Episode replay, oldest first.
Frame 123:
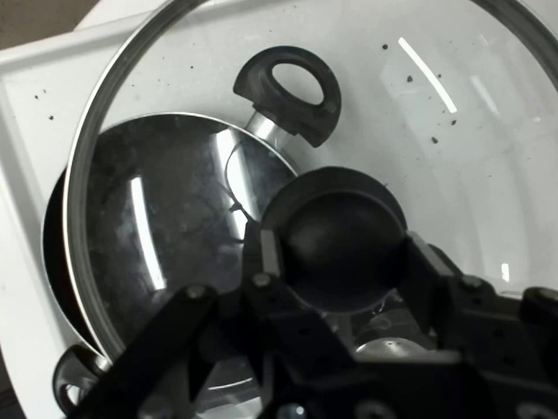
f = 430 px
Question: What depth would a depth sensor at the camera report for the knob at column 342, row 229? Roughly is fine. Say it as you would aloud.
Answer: sixteen centimetres

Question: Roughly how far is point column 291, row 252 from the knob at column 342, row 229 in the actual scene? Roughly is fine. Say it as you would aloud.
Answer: two centimetres

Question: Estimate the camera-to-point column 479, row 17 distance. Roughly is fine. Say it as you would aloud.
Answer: forty centimetres

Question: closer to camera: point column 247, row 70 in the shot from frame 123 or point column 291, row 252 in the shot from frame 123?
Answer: point column 291, row 252 in the shot from frame 123

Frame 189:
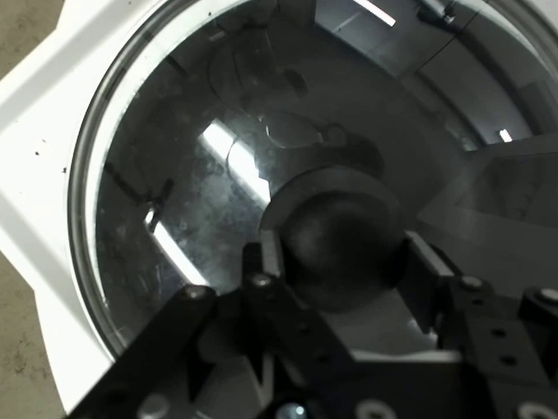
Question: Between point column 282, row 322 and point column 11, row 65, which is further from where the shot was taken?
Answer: point column 11, row 65

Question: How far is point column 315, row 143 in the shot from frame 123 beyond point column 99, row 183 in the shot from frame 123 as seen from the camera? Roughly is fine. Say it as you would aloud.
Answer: eleven centimetres

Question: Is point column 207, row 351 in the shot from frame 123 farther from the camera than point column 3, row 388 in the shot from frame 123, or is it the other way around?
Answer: point column 3, row 388 in the shot from frame 123

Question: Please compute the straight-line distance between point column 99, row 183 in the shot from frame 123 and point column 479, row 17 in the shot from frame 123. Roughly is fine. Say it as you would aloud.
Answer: thirty-six centimetres

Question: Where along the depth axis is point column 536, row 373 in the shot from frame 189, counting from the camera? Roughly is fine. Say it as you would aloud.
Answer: nine centimetres

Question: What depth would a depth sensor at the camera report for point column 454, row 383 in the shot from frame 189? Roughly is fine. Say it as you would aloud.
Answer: nine centimetres

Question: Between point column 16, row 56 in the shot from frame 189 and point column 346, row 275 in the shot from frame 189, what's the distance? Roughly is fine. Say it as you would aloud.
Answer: one hundred fourteen centimetres

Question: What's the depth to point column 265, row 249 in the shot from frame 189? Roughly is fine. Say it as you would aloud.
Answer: fifteen centimetres

